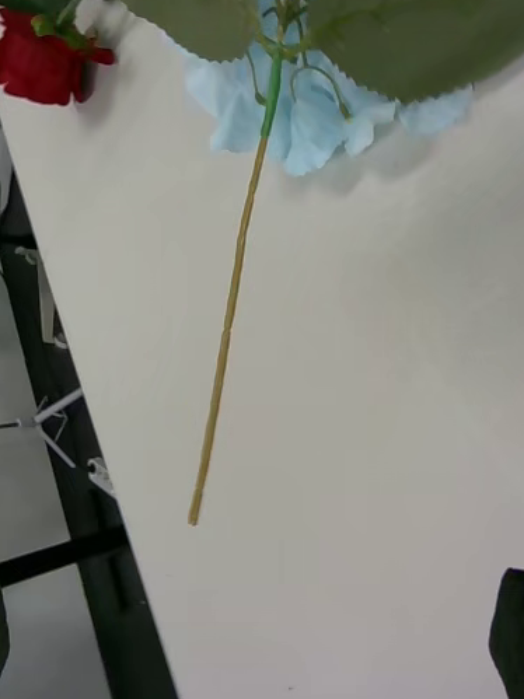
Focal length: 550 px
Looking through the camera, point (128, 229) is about 42cm away.
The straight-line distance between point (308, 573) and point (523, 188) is 23cm.
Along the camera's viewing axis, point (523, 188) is 23cm out.
